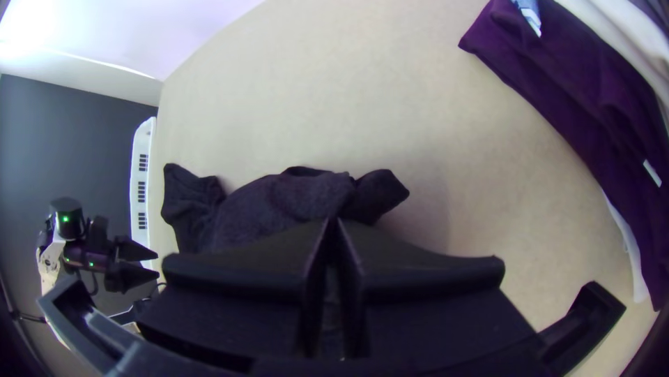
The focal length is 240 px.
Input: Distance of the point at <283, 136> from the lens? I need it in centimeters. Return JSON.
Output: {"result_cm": 27.9}
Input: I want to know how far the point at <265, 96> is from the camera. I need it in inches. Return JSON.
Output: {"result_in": 12.1}
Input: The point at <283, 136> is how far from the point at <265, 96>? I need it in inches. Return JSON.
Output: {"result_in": 2.8}
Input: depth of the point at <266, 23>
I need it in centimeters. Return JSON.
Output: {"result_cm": 33.4}
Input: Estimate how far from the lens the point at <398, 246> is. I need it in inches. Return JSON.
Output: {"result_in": 2.4}
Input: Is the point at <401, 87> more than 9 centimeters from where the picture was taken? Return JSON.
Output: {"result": true}
